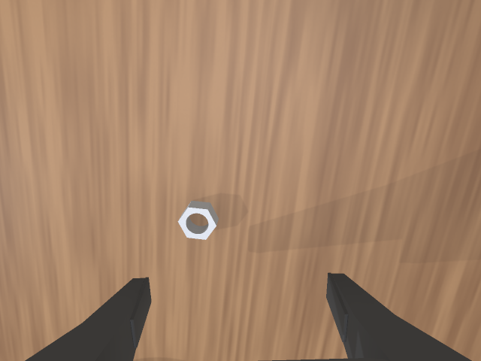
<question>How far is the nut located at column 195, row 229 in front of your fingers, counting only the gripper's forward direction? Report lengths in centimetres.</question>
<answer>1.7 cm.</answer>
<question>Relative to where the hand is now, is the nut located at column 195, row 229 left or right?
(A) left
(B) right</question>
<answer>A</answer>
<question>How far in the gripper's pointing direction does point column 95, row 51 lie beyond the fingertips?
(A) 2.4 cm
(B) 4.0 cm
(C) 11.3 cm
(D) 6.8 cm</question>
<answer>A</answer>
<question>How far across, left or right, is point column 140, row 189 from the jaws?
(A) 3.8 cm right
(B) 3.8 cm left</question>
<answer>B</answer>
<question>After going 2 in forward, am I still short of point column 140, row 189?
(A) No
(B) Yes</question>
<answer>A</answer>
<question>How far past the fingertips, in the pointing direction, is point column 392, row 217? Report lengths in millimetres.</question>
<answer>13 mm.</answer>
